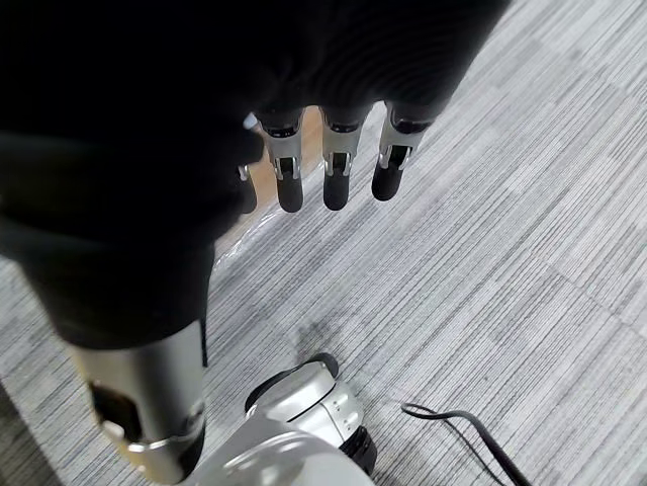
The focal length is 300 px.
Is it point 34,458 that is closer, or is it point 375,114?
point 34,458

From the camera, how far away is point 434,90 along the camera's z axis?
0.079m

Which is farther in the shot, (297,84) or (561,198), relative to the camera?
(561,198)

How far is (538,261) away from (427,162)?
0.288m

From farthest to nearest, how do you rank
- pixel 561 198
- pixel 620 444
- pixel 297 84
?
pixel 561 198, pixel 620 444, pixel 297 84

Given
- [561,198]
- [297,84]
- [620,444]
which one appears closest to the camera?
[297,84]

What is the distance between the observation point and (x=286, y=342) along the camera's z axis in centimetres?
55.1

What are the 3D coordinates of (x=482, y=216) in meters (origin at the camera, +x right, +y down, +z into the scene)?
(0.337, -0.074, 0.605)

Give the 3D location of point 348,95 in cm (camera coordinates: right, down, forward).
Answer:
(0.9, -4.0, 7.8)

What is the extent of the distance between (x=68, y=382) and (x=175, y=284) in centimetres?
67.2

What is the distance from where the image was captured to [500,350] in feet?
1.729

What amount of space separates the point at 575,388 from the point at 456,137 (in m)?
0.520

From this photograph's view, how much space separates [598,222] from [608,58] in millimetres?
451

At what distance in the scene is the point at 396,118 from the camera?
0.104 metres

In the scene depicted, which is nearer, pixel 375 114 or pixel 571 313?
pixel 571 313

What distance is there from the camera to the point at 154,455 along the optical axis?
0.083 meters

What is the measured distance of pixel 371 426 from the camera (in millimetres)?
503

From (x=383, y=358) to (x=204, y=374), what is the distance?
0.318m

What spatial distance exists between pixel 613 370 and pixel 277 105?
70.2 cm

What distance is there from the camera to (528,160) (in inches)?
24.96

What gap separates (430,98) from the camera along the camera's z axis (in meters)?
0.081

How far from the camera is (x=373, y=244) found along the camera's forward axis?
602 mm

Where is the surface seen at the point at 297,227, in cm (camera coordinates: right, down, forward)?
(-3.2, -5.4, 62.3)
